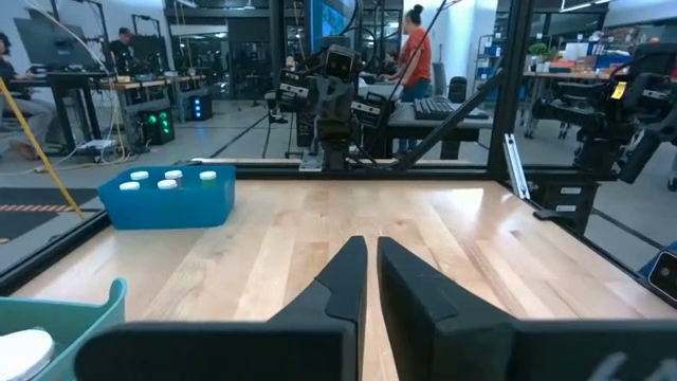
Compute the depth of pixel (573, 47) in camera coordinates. 4.13 metres
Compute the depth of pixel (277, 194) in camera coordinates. 0.67 metres
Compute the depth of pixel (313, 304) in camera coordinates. 0.06 metres
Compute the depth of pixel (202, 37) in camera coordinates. 4.54 metres
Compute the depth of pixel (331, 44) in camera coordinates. 0.61 metres
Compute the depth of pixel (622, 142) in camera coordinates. 0.74 metres
